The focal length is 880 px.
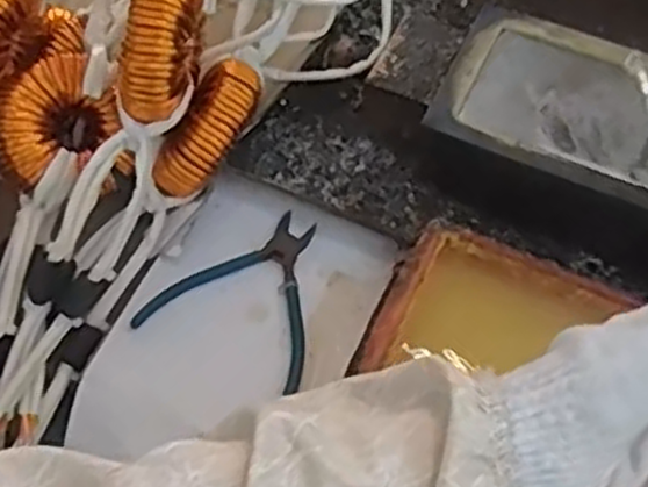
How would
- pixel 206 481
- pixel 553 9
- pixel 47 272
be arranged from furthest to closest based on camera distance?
pixel 553 9, pixel 47 272, pixel 206 481

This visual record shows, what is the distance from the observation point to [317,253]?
0.660 meters

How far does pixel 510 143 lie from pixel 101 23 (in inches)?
12.53

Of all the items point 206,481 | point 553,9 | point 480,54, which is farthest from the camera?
point 553,9

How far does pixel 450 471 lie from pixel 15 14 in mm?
446

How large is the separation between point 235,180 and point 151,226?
0.246 ft

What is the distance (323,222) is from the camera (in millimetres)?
672

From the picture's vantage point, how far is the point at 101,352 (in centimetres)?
61.8

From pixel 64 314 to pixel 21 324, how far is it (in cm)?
3.0

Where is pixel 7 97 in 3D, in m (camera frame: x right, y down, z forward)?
(-0.223, -0.103, 0.606)

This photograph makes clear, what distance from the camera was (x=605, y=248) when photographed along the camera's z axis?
0.660 m

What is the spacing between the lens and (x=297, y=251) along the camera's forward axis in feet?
2.159

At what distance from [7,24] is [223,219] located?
209 millimetres

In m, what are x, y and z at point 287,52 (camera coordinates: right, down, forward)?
(-0.030, -0.155, 0.700)

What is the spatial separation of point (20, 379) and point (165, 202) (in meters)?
0.160

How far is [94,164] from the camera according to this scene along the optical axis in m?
0.586

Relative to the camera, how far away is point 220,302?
2.075ft

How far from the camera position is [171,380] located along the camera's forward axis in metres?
0.610

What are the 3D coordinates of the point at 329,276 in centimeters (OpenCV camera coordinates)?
(0.4, 2.3, 65.3)

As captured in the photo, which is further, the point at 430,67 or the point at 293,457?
the point at 430,67

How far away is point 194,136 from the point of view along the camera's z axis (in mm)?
620

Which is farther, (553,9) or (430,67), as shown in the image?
(553,9)

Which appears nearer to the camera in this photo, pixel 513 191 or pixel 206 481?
pixel 206 481
